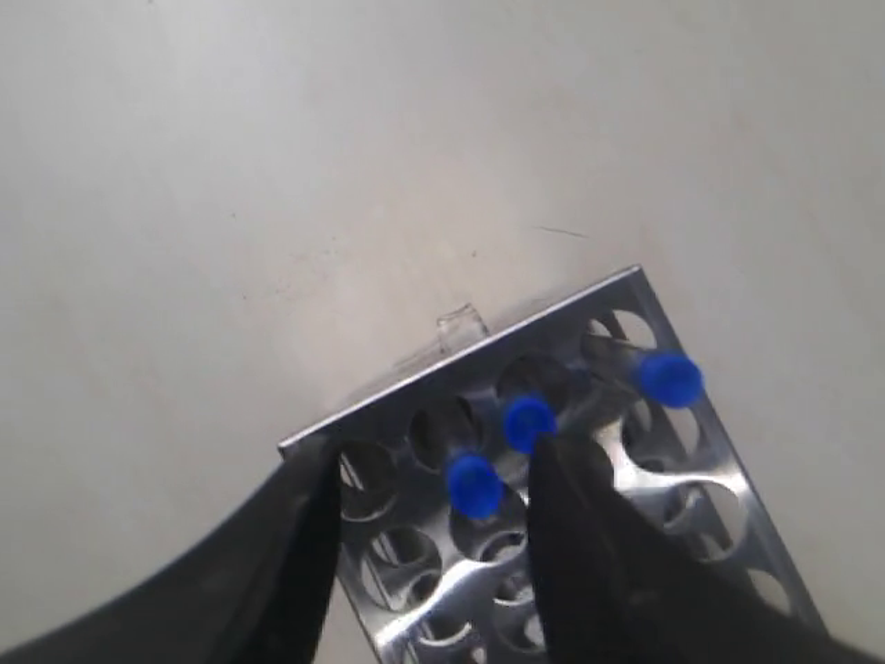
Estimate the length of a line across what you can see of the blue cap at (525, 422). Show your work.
Actual size ≈ 1.2 cm
Edge pixels: (506, 439), (546, 406)
Size in pixels = sqrt((546 - 506)^2 + (439 - 406)^2) = 52 px
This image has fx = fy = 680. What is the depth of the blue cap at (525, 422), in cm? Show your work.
Distance = focal length * actual size / size in pixels = 680 * 1.2 / 52 = 15.7 cm
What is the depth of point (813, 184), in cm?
27.5
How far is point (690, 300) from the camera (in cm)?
27.1
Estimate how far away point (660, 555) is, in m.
0.08
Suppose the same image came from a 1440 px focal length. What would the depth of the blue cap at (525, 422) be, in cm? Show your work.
Distance = focal length * actual size / size in pixels = 1440 * 1.2 / 52 = 33.2 cm
